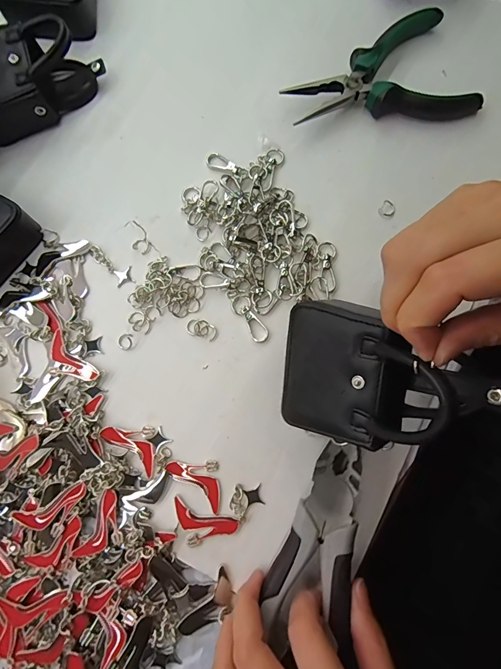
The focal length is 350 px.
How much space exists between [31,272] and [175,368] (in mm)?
135

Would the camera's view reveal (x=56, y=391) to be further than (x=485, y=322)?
Yes

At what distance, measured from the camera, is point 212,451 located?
9.91 inches

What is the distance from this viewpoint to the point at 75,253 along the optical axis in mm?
276

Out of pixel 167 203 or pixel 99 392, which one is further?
pixel 167 203

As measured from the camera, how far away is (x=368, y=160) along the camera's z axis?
0.290 metres

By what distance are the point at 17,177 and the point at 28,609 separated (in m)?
0.315

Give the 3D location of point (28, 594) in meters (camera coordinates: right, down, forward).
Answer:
(-0.146, 0.171, 0.232)

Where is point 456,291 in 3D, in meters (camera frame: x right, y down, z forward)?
(0.076, -0.016, 0.130)

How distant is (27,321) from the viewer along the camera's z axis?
0.266m

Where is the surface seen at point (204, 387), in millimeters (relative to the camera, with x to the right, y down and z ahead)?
(-34, 39, 260)

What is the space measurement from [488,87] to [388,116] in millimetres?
149

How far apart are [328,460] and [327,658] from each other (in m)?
0.096

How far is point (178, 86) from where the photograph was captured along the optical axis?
31.0 centimetres

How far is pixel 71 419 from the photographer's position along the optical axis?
0.816 ft

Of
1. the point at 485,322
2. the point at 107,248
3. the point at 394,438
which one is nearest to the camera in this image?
the point at 485,322

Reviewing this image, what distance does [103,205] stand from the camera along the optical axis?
0.934 feet

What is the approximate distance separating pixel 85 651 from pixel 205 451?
0.141m

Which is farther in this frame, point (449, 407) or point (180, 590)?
point (180, 590)

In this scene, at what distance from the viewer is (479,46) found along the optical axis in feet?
1.105

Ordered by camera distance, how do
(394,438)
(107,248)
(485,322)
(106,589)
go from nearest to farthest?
(485,322), (394,438), (106,589), (107,248)

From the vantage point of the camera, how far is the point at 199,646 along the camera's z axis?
9.03 inches

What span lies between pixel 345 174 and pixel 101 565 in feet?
1.112
